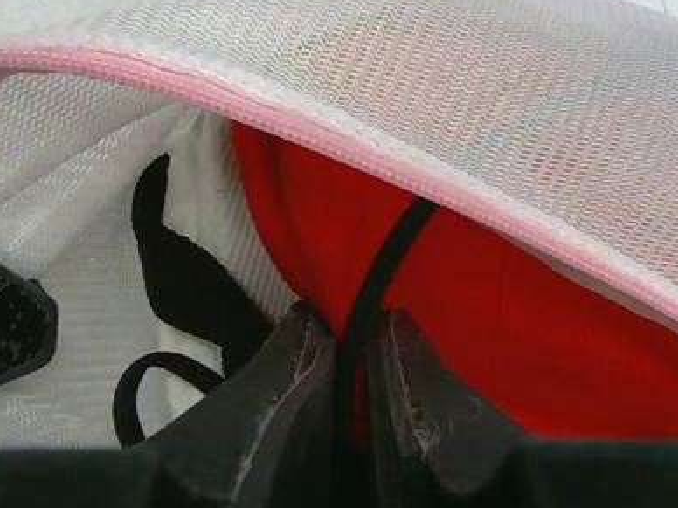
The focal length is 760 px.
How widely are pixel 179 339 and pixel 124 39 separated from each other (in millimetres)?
115

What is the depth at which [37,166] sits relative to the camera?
0.12 m

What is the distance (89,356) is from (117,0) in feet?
0.34

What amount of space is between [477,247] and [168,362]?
8.9 centimetres

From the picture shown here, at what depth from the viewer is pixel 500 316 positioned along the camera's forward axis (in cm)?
15.1

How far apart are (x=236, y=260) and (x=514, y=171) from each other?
0.08 meters

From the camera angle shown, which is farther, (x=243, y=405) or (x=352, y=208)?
(x=352, y=208)

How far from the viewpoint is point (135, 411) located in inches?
7.49

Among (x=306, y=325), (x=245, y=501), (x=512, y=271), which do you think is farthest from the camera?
(x=512, y=271)

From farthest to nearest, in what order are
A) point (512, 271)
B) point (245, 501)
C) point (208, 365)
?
point (208, 365), point (512, 271), point (245, 501)

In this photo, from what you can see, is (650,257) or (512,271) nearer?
(650,257)

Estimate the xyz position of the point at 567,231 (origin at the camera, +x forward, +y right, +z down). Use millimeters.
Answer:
(104, 32, -3)

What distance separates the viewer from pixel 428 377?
0.10 m

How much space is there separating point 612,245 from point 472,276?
0.136ft

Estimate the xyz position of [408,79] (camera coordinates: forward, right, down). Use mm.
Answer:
(109, 10, -25)

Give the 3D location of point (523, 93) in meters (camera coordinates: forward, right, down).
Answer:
(0.115, 0.029, -0.025)

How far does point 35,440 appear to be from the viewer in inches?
7.34

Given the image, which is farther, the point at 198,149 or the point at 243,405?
the point at 198,149

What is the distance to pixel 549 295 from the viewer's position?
15.2 centimetres

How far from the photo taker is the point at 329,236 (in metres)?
0.13

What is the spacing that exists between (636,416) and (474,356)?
0.04 m

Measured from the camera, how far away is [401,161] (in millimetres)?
95

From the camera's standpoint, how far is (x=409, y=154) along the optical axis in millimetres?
96
